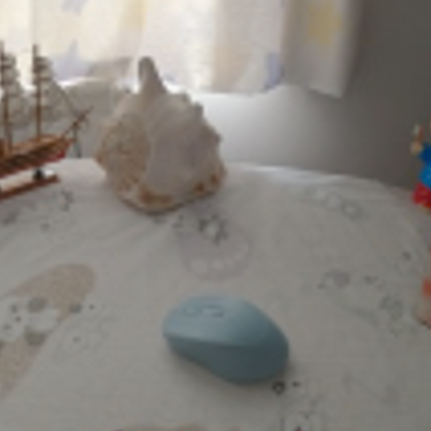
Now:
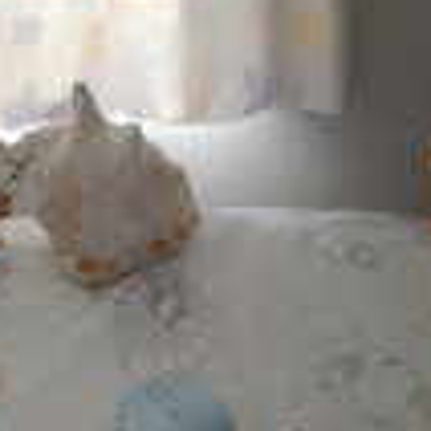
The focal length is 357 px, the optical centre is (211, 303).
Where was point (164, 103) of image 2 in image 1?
[195, 73]
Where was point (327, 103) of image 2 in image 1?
[332, 86]
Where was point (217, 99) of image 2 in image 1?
[243, 76]
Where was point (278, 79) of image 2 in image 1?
[292, 61]
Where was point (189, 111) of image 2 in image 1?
[216, 83]
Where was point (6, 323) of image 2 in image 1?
[84, 237]
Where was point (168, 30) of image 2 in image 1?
[206, 13]
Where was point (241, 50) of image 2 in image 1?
[267, 38]
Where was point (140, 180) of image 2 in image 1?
[195, 138]
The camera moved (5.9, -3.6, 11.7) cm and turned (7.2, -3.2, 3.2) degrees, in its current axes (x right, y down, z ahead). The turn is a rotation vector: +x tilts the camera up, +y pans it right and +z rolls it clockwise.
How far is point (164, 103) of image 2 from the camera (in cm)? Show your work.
Match in image 1: (195, 73)
Lens distortion: too large to triangulate
Depth by eye ≈ 51.0 cm
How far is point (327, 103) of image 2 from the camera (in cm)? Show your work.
Match in image 1: (332, 86)
Lens distortion: too large to triangulate
Depth by eye ≈ 51.7 cm
